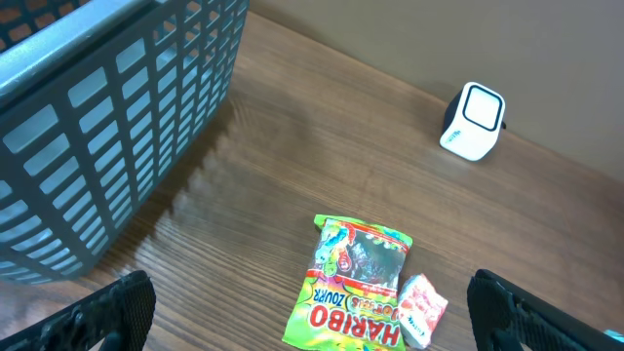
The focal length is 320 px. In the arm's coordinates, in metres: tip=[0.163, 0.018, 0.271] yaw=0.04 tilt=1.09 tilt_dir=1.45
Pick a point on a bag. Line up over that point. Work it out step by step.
Bag: at (345, 312)
Spot straight below the gripper: below the image
Offset right in the image ~ 0.117 m
Offset up in the image ~ 0.049 m
Image right, in the arm's axes = (cos(yaw), sin(yaw)) = (cos(0.04), sin(0.04)) = (0.999, 0.040)
Image up, in the arm's axes = (-sin(yaw), cos(yaw)) = (-0.040, 0.999)
Move = offset right * image right + offset up * image up = 0.117 * (0.999, 0.040) + 0.049 * (-0.040, 0.999) = (0.115, 0.054) m
New position = tip + move = (0.163, 0.018) + (0.115, 0.054) = (0.278, 0.072) m
Length of the move = sqrt(0.115**2 + 0.054**2) = 0.127 m
Lined up to begin with (within 0.02 m)? 0.127 >= 0.02, so no
